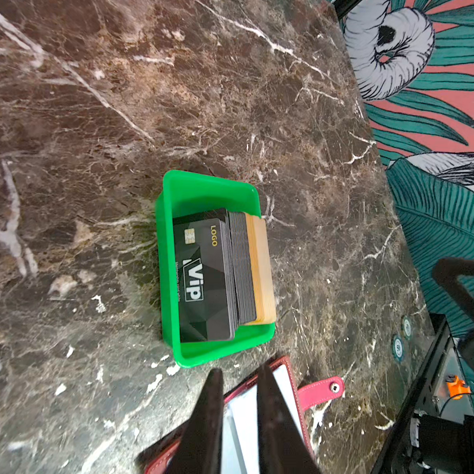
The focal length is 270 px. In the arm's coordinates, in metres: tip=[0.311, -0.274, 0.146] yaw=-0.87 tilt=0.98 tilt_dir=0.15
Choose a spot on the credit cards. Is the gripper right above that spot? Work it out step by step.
Credit cards: pixel (202, 279)
Where the gripper would land: (122, 353)
Offset right in the picture ≈ 0.043 m
Offset up in the picture ≈ 0.050 m
Picture right, in the arm's axes = (cos(yaw), sin(yaw)) = (cos(-0.87), sin(-0.87)) = (0.645, -0.764)
Picture up, in the arm's axes = (-sin(yaw), cos(yaw)) = (0.764, 0.645)
Move = offset right * picture right + offset up * picture up = 0.043 * (0.645, -0.764) + 0.050 * (0.764, 0.645) = (0.066, -0.001) m
Target = tip + move = (0.311, -0.274) + (0.066, -0.001) = (0.377, -0.275) m
Distance to move = sqrt(0.066^2 + (-0.001)^2) = 0.066 m
Lined up (within 0.02 m)? 0.066 >= 0.02, so no
